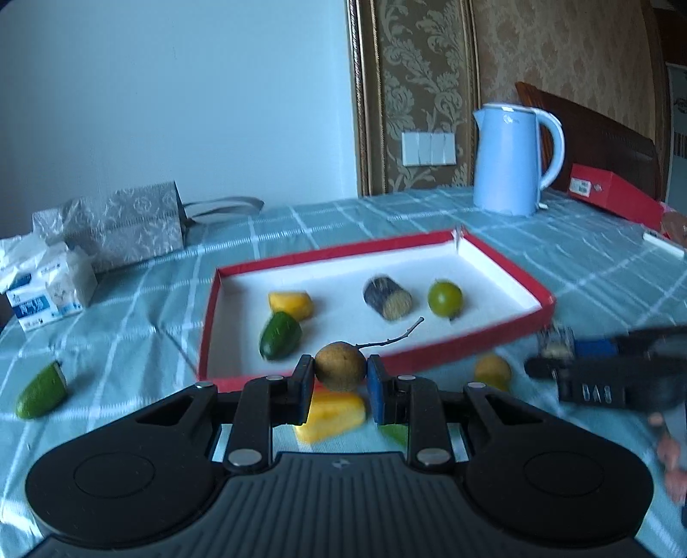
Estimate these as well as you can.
How distant is the red tray at [430, 353] from the yellow chunk at [332, 413]?
1: 5.3 inches
2: 3.5 inches
2
Distance from camera: which is greater, the red tray at [430, 353] or the yellow chunk at [332, 413]?
1: the red tray
2: the yellow chunk
1
What distance separates the point at [218, 253] from the point at [117, 498]?
1: 13.0 inches
2: 18.4 inches
2
What distance is the point at [229, 70] from the camera at?
1: 46.0 inches
2: 23.4 inches
2
When you look at this picture and think about how far things are from the camera, which would you say is nearer, the point at [579, 141] or the point at [126, 351]?
1: the point at [579, 141]
2: the point at [126, 351]
2
